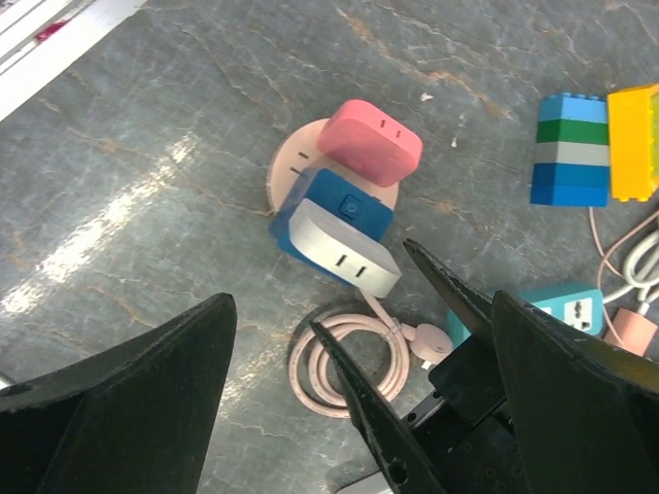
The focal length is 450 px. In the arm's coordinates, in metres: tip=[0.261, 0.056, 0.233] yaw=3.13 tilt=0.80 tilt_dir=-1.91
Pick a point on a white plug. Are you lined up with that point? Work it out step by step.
White plug: pixel (344, 242)
Where the gripper would land if lowered vertically: (311, 264)
Gap right in the image ≈ 0.018 m
Gap up in the image ≈ 0.010 m
Image right, in the arm's axes = (cos(yaw), sin(yaw)) = (cos(3.13), sin(3.13)) = (-1.000, 0.012)
Image up, in the arm's axes = (-sin(yaw), cos(yaw)) = (-0.012, -1.000)
Move = gap right * image right + gap up * image up = 0.018 * (-1.000, 0.012) + 0.010 * (-0.012, -1.000) = (-0.018, -0.010) m
Goal = tip + move = (0.261, 0.056) + (-0.018, -0.010) = (0.243, 0.046) m
Distance to move = sqrt((-0.018)^2 + (-0.010)^2) = 0.021 m
Lined up (within 0.02 m)? 0.021 >= 0.02, so no
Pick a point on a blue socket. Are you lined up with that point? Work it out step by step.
Blue socket: pixel (345, 206)
Where the gripper would land if lowered vertically: (311, 264)
Gap right in the image ≈ 0.033 m
Gap up in the image ≈ 0.027 m
Image right, in the arm's axes = (cos(yaw), sin(yaw)) = (cos(3.13), sin(3.13)) = (-1.000, 0.012)
Image up, in the arm's axes = (-sin(yaw), cos(yaw)) = (-0.012, -1.000)
Move = gap right * image right + gap up * image up = 0.033 * (-1.000, 0.012) + 0.027 * (-0.012, -1.000) = (-0.033, -0.027) m
Goal = tip + move = (0.261, 0.056) + (-0.033, -0.027) = (0.228, 0.029) m
Distance to move = sqrt((-0.033)^2 + (-0.027)^2) = 0.043 m
Lined up (within 0.02 m)? 0.043 >= 0.02, so no
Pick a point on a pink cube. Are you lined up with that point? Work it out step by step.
Pink cube: pixel (370, 140)
Where the gripper would land if lowered vertically: (311, 264)
Gap right in the image ≈ 0.055 m
Gap up in the image ≈ 0.070 m
Image right, in the arm's axes = (cos(yaw), sin(yaw)) = (cos(3.13), sin(3.13)) = (-1.000, 0.012)
Image up, in the arm's axes = (-sin(yaw), cos(yaw)) = (-0.012, -1.000)
Move = gap right * image right + gap up * image up = 0.055 * (-1.000, 0.012) + 0.070 * (-0.012, -1.000) = (-0.056, -0.069) m
Goal = tip + move = (0.261, 0.056) + (-0.056, -0.069) = (0.205, -0.013) m
Distance to move = sqrt((-0.056)^2 + (-0.069)^2) = 0.089 m
Lined up (within 0.02 m)? 0.089 >= 0.02, so no
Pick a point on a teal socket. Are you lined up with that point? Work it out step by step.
Teal socket: pixel (579, 306)
Where the gripper would land if lowered vertically: (311, 264)
Gap right in the image ≈ 0.286 m
Gap up in the image ≈ -0.079 m
Image right, in the arm's axes = (cos(yaw), sin(yaw)) = (cos(3.13), sin(3.13)) = (-1.000, 0.012)
Image up, in the arm's axes = (-sin(yaw), cos(yaw)) = (-0.012, -1.000)
Move = gap right * image right + gap up * image up = 0.286 * (-1.000, 0.012) + (-0.079) * (-0.012, -1.000) = (-0.285, 0.082) m
Goal = tip + move = (0.261, 0.056) + (-0.285, 0.082) = (-0.024, 0.138) m
Distance to move = sqrt((-0.285)^2 + 0.082^2) = 0.297 m
Lined up (within 0.02 m)? 0.297 >= 0.02, so no
